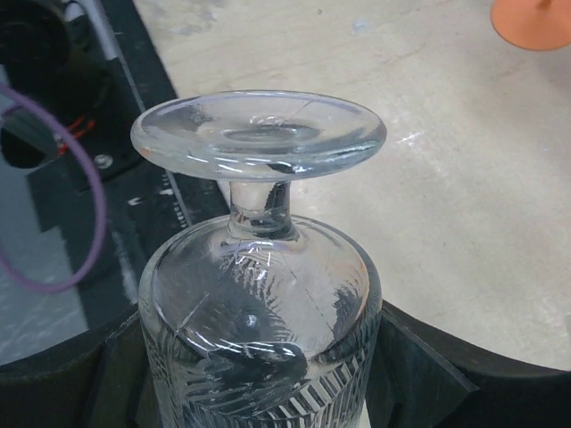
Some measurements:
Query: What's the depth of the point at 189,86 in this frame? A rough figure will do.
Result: 37 centimetres
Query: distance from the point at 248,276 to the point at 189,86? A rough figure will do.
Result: 33 centimetres
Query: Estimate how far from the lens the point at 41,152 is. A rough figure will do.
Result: 37 centimetres
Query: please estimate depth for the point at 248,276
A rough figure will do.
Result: 9 centimetres
